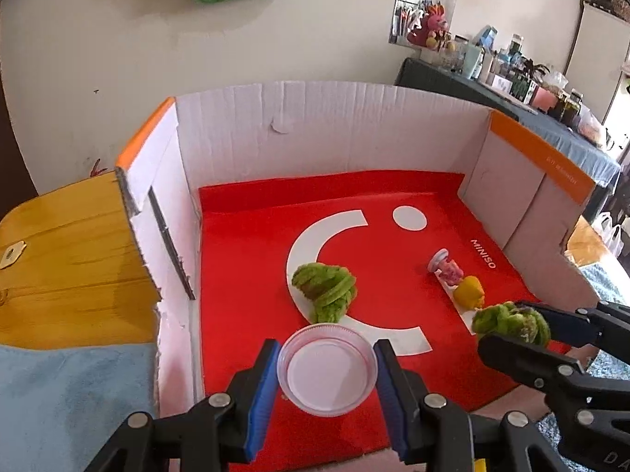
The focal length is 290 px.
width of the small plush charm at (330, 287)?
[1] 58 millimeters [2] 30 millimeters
2
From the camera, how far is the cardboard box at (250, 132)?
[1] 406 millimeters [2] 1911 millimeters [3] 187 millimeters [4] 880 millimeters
3
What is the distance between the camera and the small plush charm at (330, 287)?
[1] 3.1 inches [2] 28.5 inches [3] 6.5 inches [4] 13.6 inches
3
